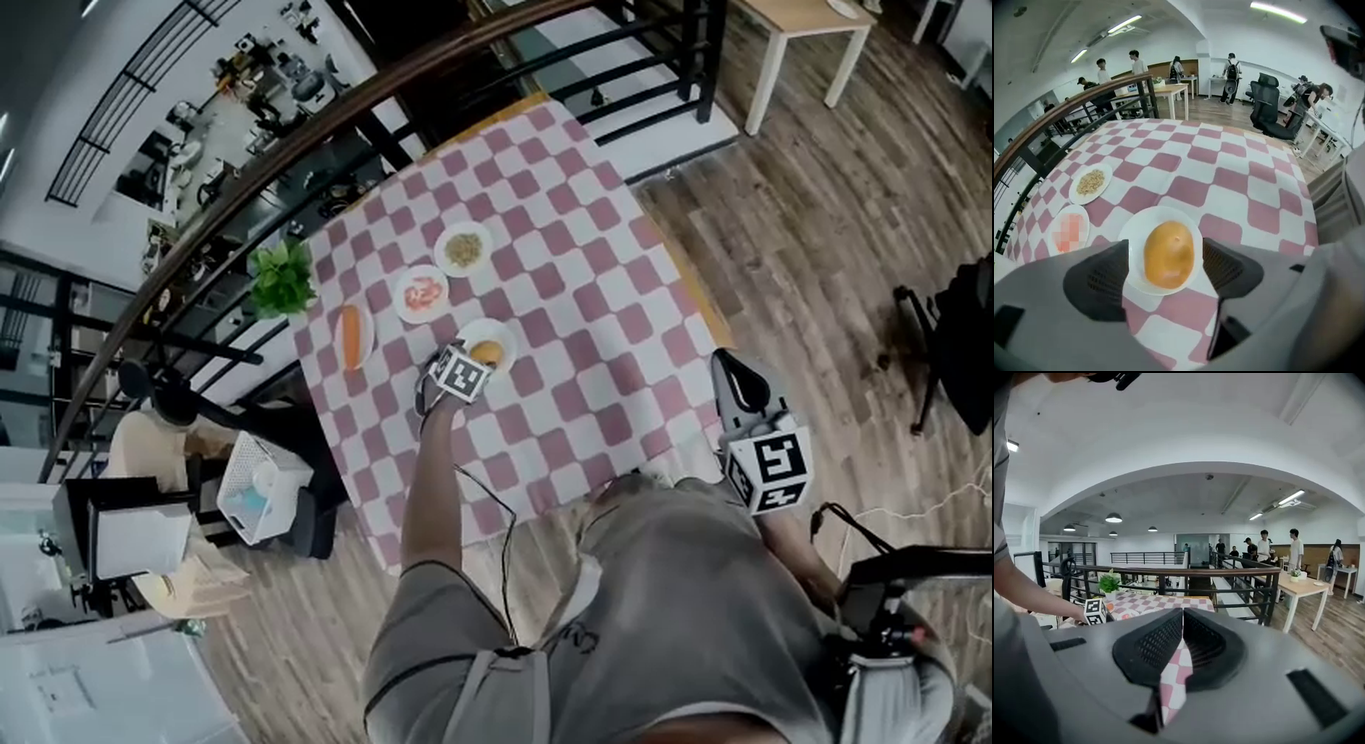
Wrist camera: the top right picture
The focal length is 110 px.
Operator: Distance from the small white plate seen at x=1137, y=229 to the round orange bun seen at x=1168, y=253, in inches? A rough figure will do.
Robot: 4 in.
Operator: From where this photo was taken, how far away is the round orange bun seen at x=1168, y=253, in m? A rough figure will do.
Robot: 0.12 m.
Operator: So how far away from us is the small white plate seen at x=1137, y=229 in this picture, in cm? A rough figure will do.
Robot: 19 cm.
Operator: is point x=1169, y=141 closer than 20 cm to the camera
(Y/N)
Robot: N.
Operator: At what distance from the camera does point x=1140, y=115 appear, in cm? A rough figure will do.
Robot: 99 cm.
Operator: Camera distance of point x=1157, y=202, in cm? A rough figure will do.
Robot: 23 cm.
